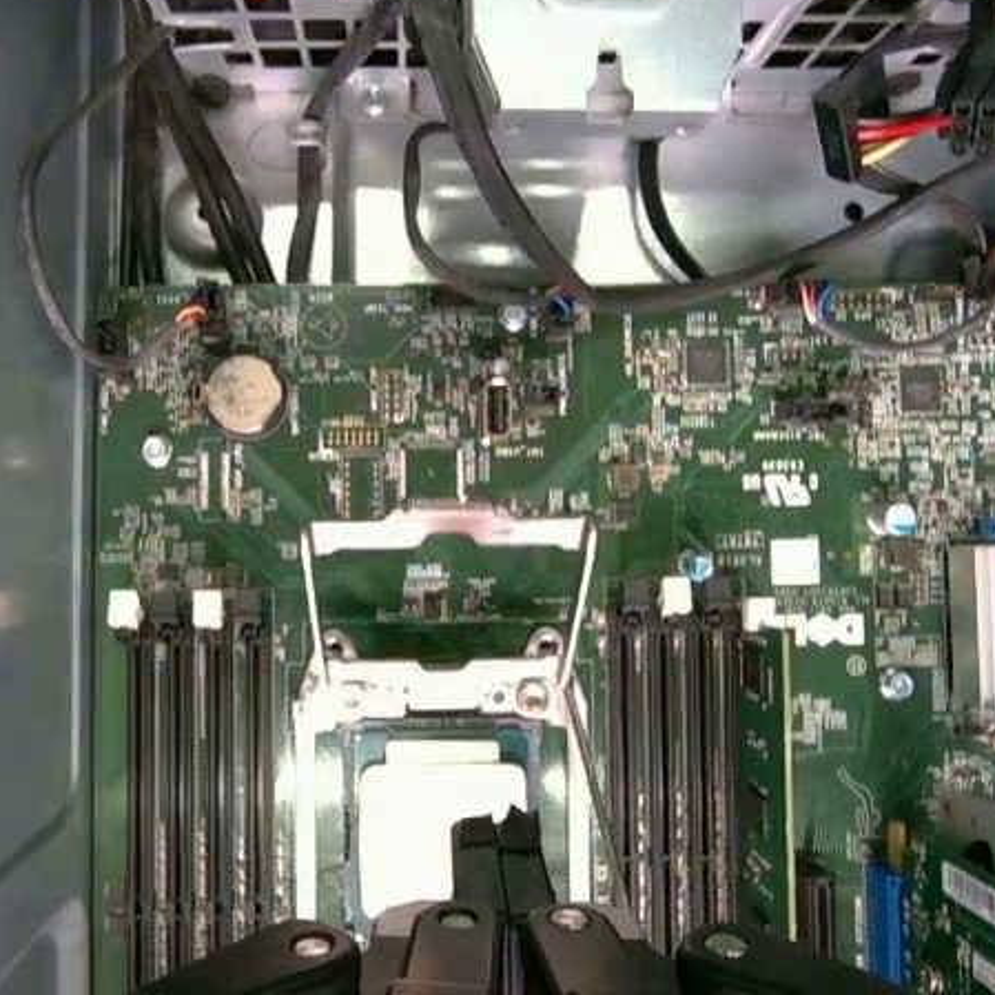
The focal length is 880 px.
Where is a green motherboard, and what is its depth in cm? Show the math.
Location: (783, 490)
Edge pixels: (97, 637), (977, 641)
Apparent size = √((977 − 97)² + (641 − 637)²) = 880 px
Actual size ≈ 22.7 cm
Distance = focal length × actual size / apparent size = 880 × 22.7 / 880 = 22.7 cm
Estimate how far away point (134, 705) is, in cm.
22.4
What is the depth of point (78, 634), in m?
0.22
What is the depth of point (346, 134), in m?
0.25
